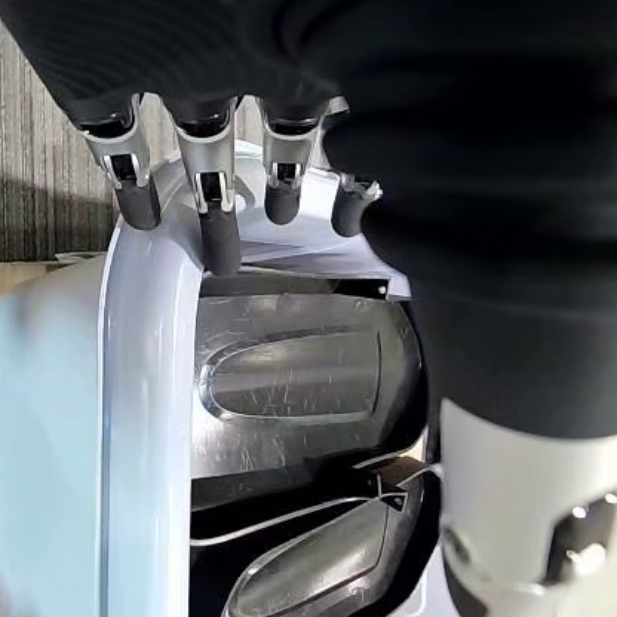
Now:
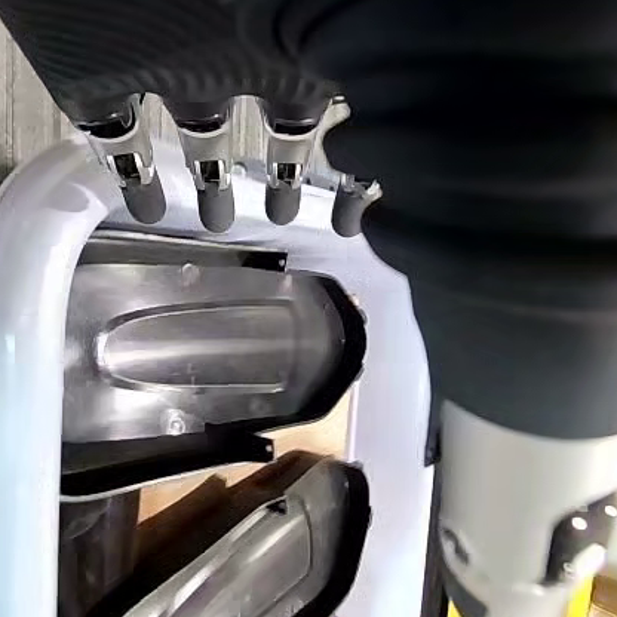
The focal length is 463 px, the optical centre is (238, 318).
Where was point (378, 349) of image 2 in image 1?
hidden
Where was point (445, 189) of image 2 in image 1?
on the gripper
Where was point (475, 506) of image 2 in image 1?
on the gripper
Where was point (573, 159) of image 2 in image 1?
on the gripper
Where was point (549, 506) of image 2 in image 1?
on the gripper
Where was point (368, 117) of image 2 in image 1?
on the gripper
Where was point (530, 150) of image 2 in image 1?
on the gripper
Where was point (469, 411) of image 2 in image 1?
on the gripper
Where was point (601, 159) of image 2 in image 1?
on the gripper
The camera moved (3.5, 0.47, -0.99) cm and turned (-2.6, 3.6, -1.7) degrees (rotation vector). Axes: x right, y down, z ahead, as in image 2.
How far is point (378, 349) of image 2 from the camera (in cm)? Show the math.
Match in image 1: hidden, so can't triangulate
Depth ~ 43.6 cm
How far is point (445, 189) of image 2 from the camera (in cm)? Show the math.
Match in image 1: it moves with the camera, so can't triangulate
Depth ~ 5.2 cm
